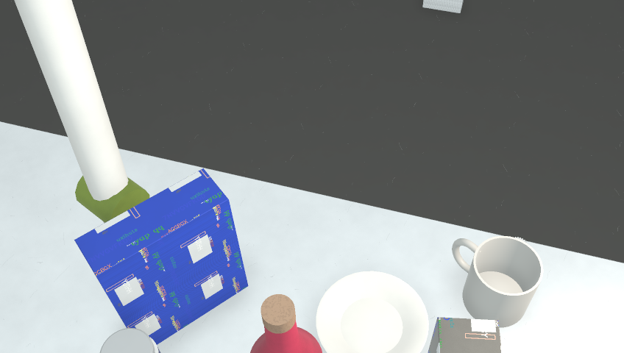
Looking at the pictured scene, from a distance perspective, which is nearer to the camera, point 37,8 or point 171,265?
point 37,8

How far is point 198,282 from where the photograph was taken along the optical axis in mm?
842

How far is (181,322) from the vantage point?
0.882 metres

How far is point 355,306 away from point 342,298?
2.0 cm

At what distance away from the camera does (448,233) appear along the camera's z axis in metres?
0.974

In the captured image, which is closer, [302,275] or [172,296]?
[172,296]

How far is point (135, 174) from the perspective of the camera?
1059 millimetres

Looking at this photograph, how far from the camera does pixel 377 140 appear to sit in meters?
2.066

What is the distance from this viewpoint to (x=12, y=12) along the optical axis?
8.240 feet

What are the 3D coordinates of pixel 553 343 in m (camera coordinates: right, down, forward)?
(0.317, 0.219, 0.865)

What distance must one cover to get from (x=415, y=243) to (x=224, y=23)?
1679 millimetres

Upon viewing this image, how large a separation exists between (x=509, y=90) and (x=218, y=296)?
61.66 inches

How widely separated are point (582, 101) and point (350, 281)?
60.21 inches

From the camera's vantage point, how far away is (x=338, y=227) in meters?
0.986

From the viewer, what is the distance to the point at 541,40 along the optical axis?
2324mm

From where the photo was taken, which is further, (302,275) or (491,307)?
(302,275)

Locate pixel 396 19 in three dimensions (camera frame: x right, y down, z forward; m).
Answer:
(0.308, -0.575, 2.416)
